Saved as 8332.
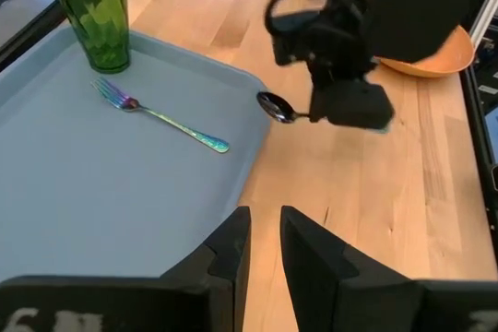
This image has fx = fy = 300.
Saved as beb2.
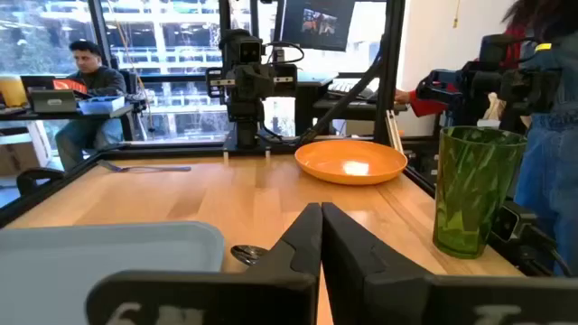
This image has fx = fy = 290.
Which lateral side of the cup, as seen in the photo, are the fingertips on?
left
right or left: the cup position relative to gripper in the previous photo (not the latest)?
left
